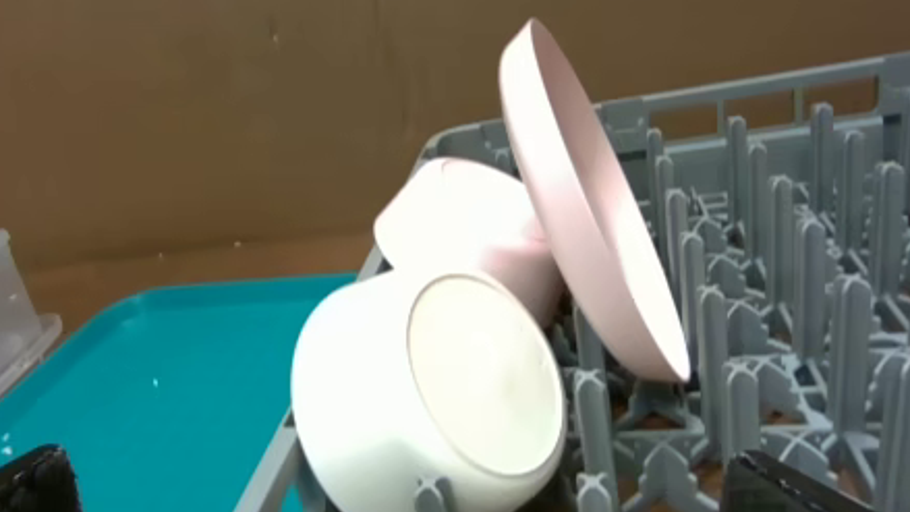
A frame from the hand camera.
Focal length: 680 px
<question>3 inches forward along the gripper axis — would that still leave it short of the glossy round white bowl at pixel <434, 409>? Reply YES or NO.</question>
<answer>YES</answer>
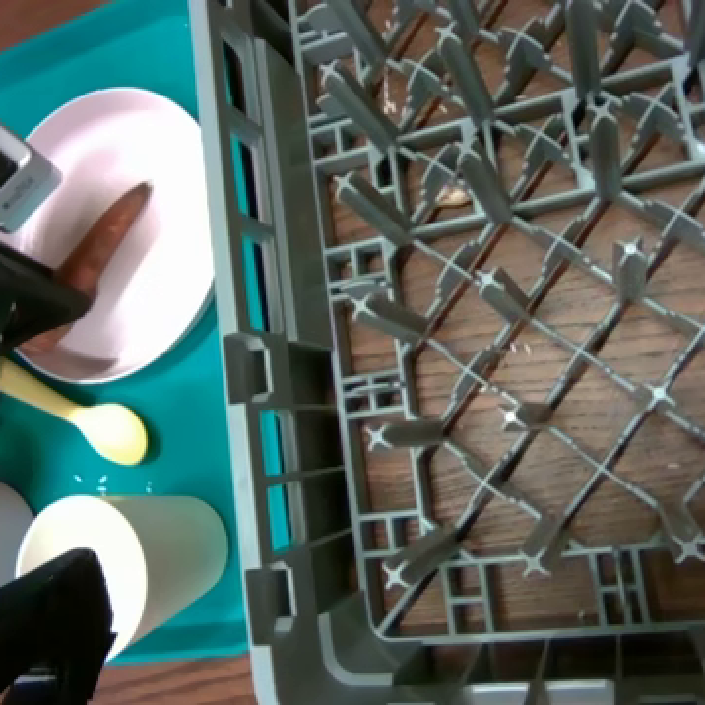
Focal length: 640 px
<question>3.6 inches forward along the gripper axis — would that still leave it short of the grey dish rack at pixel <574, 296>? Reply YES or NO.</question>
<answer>YES</answer>
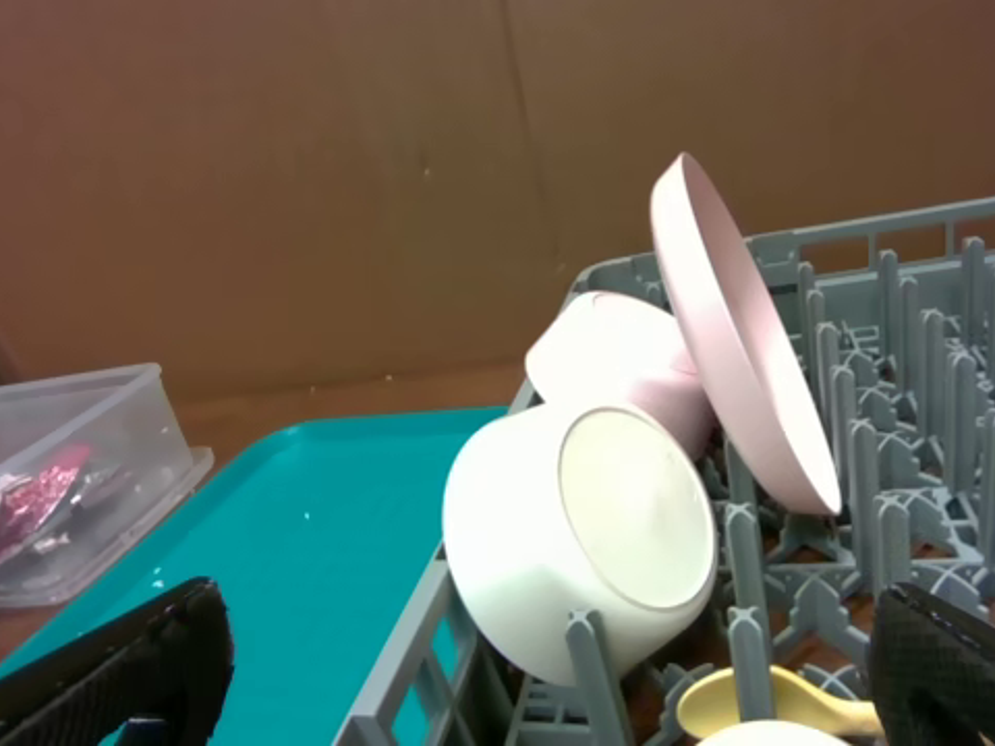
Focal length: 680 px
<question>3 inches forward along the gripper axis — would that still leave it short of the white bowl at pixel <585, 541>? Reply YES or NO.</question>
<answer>YES</answer>
